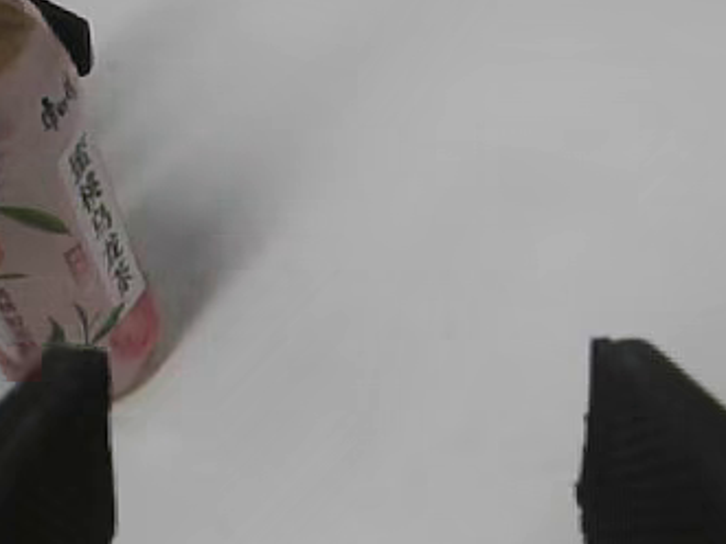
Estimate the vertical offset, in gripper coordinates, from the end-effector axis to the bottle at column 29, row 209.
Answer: 2.8 in down.
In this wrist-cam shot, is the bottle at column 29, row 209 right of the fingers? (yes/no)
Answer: No.
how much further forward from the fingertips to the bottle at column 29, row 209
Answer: Approx. 8.3 in.
